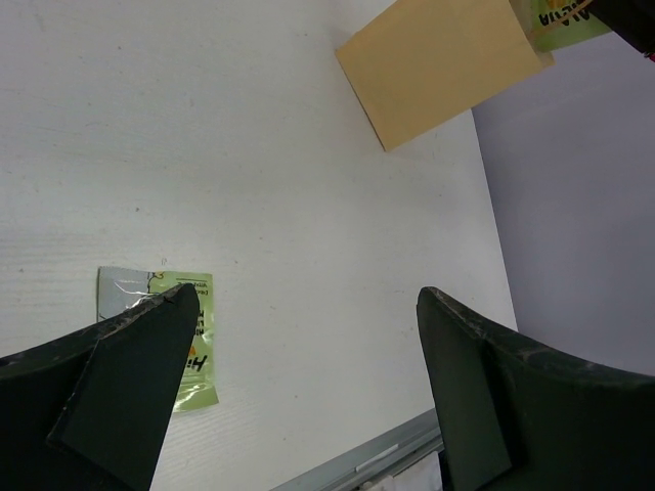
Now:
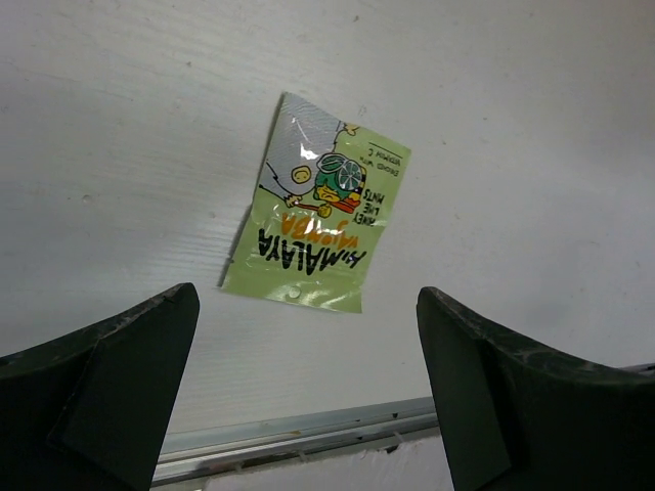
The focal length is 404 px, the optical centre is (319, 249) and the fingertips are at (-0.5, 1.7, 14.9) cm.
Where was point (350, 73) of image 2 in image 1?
[145, 241]
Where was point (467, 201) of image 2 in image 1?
[274, 294]
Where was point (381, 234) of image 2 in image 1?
[213, 339]
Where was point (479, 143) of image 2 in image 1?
[264, 254]
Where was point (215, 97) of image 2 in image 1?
[47, 285]
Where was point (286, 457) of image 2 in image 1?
out of view
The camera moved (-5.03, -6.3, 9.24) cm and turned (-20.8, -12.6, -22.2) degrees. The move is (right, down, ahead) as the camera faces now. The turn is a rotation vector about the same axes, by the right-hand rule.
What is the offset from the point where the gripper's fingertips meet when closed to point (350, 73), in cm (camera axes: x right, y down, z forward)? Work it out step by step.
Match in image 1: (145, 241)
Lens distortion: small
With the camera's turn undone = (145, 241) rotated by (20.8, 12.6, 22.2) degrees = (275, 42)
Parallax in x = 275 - 350 = -75 px
Pixels from centre = 275 - 319 = -44 px
Depth = (focal length * move right - pixels from centre * move ahead) / parallax = (404 * (-5.03) - (-44) * 9.24) / (-75) = (-2032.12 - (-406.56)) / (-75) = -1625.56 / (-75) = 21.7 cm
Right of the camera = (x - centre x) * depth / focal length = (350 - 319) * 21.7 / 404 = 1.7 cm
Down from the camera = (y - centre y) * depth / focal length = (73 - 249) * 21.7 / 404 = -9.5 cm
Offset = (right, down, depth) - fingertips = (1.7, -9.5, 21.7) - (-0.5, 1.7, 14.9) = (2.2, -11.2, 6.8) cm
Between the fingers? no
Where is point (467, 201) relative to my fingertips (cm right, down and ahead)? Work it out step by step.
Match in image 1: (274, 294)
Lens distortion: small
With the camera's turn undone = (274, 294) rotated by (20.8, 12.6, 22.2) degrees = (377, 145)
Parallax in x = 377 - 467 = -90 px
Pixels from centre = 377 - 319 = 58 px
Depth = (focal length * move right - pixels from centre * move ahead) / parallax = (404 * (-5.03) - 58 * 9.24) / (-90) = (-2032.12 - 535.92) / (-90) = -2568.04 / (-90) = 28.5 cm
Right of the camera = (x - centre x) * depth / focal length = (467 - 319) * 28.5 / 404 = 10.4 cm
Down from the camera = (y - centre y) * depth / focal length = (201 - 249) * 28.5 / 404 = -3.4 cm
Offset = (right, down, depth) - fingertips = (10.4, -3.4, 28.5) - (-0.5, 1.7, 14.9) = (10.9, -5.1, 13.6) cm
Between the fingers? no
